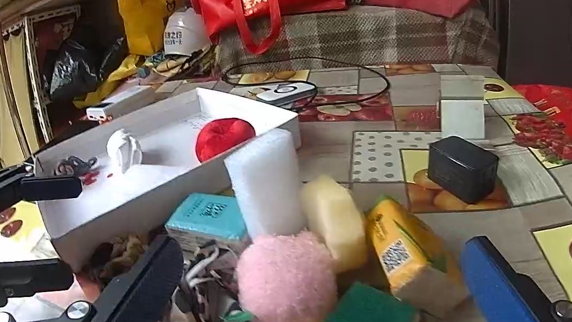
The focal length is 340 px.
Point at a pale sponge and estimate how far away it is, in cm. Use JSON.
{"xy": [334, 221], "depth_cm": 19.9}
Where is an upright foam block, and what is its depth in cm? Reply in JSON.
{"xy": [267, 181], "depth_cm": 21.5}
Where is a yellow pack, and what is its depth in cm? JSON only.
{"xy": [407, 257], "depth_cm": 16.3}
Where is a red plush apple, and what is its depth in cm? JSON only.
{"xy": [223, 137], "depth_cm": 33.8}
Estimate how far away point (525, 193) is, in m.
0.275
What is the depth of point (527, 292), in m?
0.070
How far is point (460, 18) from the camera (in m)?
0.685
